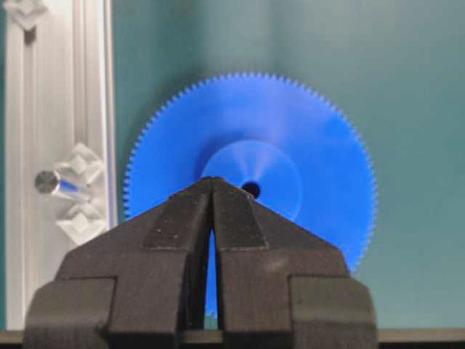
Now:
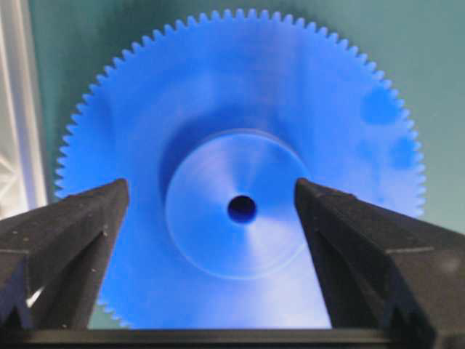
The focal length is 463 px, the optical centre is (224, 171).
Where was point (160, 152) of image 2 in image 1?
[198, 154]
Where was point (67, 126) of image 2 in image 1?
[138, 137]
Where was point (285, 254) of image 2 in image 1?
hidden
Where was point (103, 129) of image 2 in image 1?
[160, 139]
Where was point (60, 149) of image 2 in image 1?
[132, 151]
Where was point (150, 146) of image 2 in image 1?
[191, 150]
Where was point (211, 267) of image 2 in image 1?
hidden
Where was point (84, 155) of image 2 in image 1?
[146, 158]
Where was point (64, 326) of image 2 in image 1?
on the gripper
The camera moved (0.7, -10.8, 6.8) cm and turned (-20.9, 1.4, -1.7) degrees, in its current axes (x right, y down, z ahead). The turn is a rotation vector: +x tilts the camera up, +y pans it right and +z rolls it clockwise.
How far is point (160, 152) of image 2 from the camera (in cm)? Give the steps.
Match in image 1: (198, 154)
Lens distortion: small
Corrected for the turn = (198, 154) rotated by (20.9, -1.4, 1.7) degrees = (187, -27)
Shift in y = -27 - 152 = -179 px
Pixels from centre = -27 - 171 = -198 px
Depth = (focal length * move down - pixels from centre * move ahead) / shift = (463 * (-10.8) - (-198) * 6.8) / (-179) = (-5000.4 - (-1346.4)) / (-179) = -3654 / (-179) = 20.4 cm
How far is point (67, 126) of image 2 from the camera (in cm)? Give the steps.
Match in image 1: (138, 137)
Lens distortion: small
Corrected for the turn = (138, 137) rotated by (20.9, -1.4, 1.7) degrees = (121, -50)
Shift in y = -50 - 126 = -176 px
Pixels from centre = -50 - 171 = -221 px
Depth = (focal length * move down - pixels from centre * move ahead) / shift = (463 * (-10.8) - (-221) * 6.8) / (-176) = (-5000.4 - (-1502.8)) / (-176) = -3497.6 / (-176) = 19.9 cm
